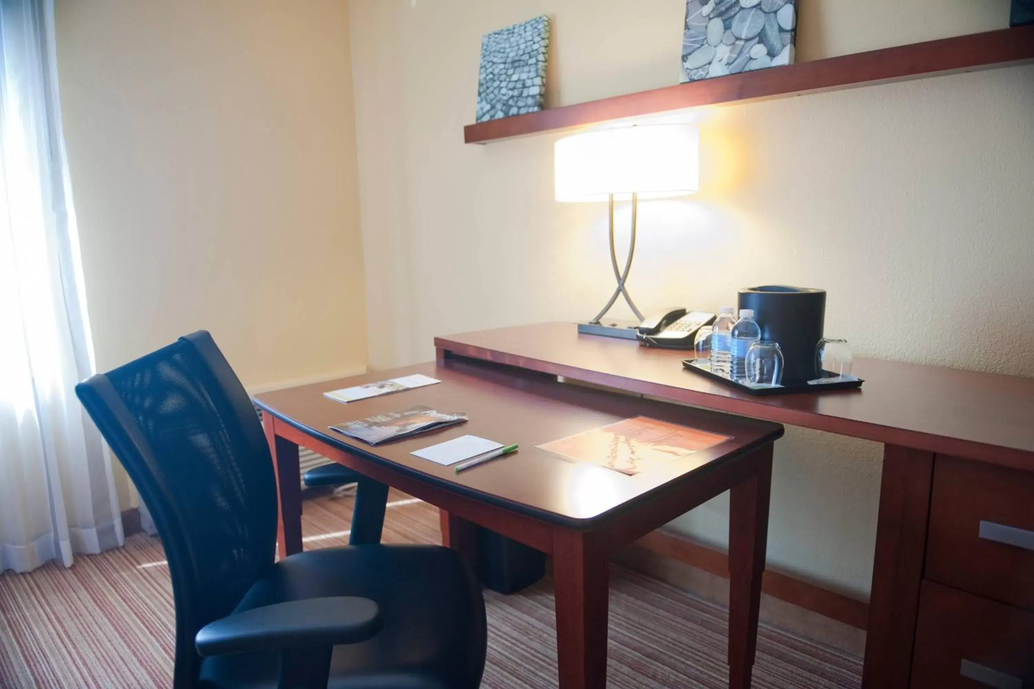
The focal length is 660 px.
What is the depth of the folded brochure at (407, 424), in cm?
137.4
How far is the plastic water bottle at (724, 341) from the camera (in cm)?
148.1
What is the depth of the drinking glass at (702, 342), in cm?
162.6
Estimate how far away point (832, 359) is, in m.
1.441
